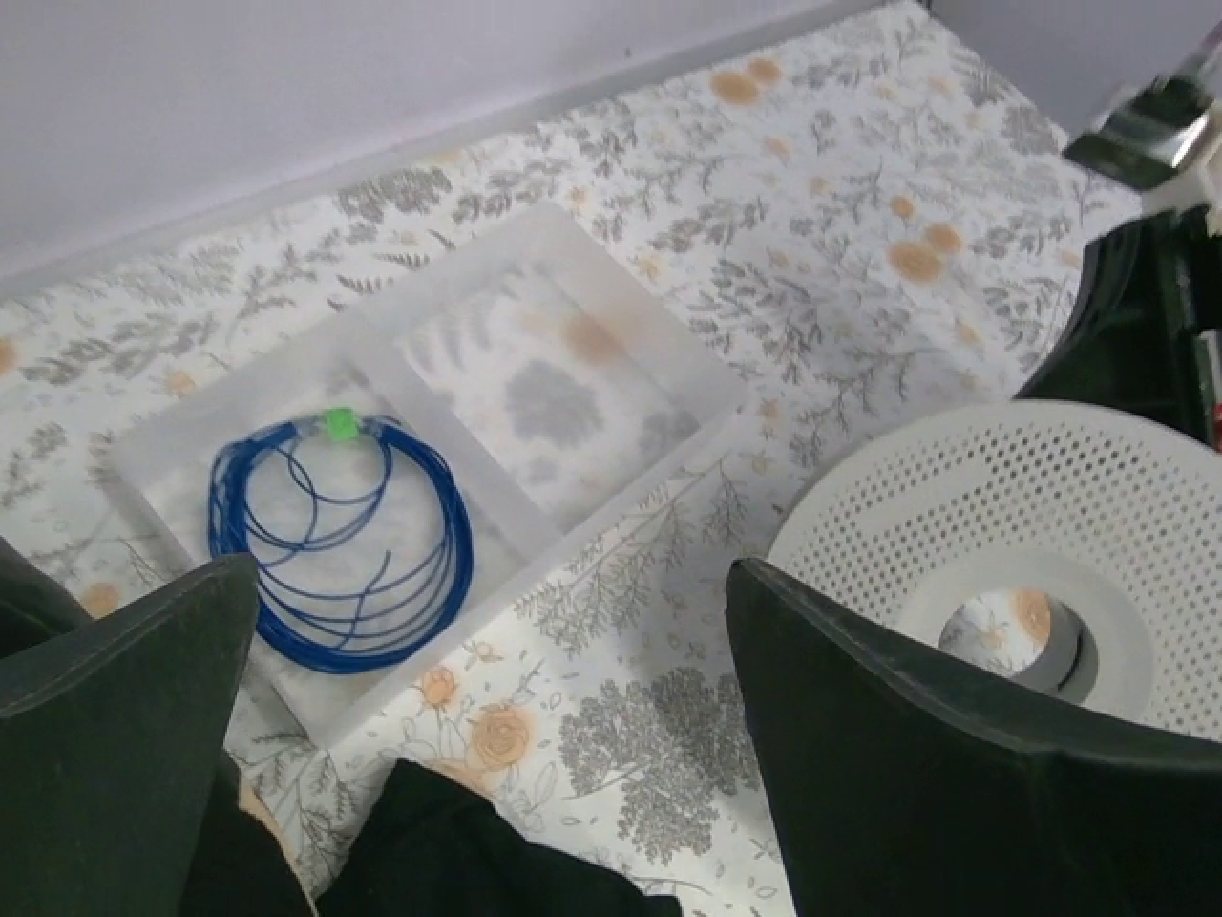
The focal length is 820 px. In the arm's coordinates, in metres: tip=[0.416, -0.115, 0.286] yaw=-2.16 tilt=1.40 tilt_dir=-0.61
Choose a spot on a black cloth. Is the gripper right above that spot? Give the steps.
Black cloth: pixel (442, 860)
Going straight down, the gripper lands at: (422, 793)
Offset right in the picture ≈ 0.009 m
Offset up in the picture ≈ -0.029 m
Picture right, in the arm's axes = (cos(yaw), sin(yaw)) = (cos(-2.16), sin(-2.16)) = (-0.556, -0.831)
Picture up, in the arm's axes = (-sin(yaw), cos(yaw)) = (0.831, -0.556)
Move = offset right · picture right + offset up · picture up = 0.009 · (-0.556, -0.831) + (-0.029) · (0.831, -0.556) = (-0.029, 0.009) m
Target = tip + move = (0.416, -0.115) + (-0.029, 0.009) = (0.387, -0.106) m
Length of the move = √((-0.029)² + 0.009²) = 0.030 m
Lined up (within 0.02 m)? 0.030 ≥ 0.02, so no
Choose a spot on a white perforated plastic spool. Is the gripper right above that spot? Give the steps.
White perforated plastic spool: pixel (1043, 495)
Going straight down, the gripper lands at: (422, 793)
Offset right in the picture ≈ 0.220 m
Offset up in the picture ≈ 0.085 m
Picture right, in the arm's axes = (cos(yaw), sin(yaw)) = (cos(-2.16), sin(-2.16)) = (-0.556, -0.831)
Picture up, in the arm's axes = (-sin(yaw), cos(yaw)) = (0.831, -0.556)
Move = offset right · picture right + offset up · picture up = 0.220 · (-0.556, -0.831) + 0.085 · (0.831, -0.556) = (-0.052, -0.230) m
Target = tip + move = (0.416, -0.115) + (-0.052, -0.230) = (0.364, -0.345) m
Length of the move = √((-0.052)² + (-0.230)²) = 0.236 m
Lined up (within 0.02 m)? 0.236 ≥ 0.02, so no
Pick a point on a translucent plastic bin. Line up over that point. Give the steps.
Translucent plastic bin: pixel (520, 352)
Going straight down, the gripper lands at: (422, 793)
Offset right in the picture ≈ 0.047 m
Offset up in the picture ≈ 0.257 m
Picture right, in the arm's axes = (cos(yaw), sin(yaw)) = (cos(-2.16), sin(-2.16)) = (-0.556, -0.831)
Picture up, in the arm's axes = (-sin(yaw), cos(yaw)) = (0.831, -0.556)
Move = offset right · picture right + offset up · picture up = 0.047 · (-0.556, -0.831) + 0.257 · (0.831, -0.556) = (0.187, -0.182) m
Target = tip + move = (0.416, -0.115) + (0.187, -0.182) = (0.603, -0.297) m
Length of the move = √(0.187² + (-0.182)²) = 0.261 m
Lined up to begin with (within 0.02 m)? 0.261 ≥ 0.02, so no
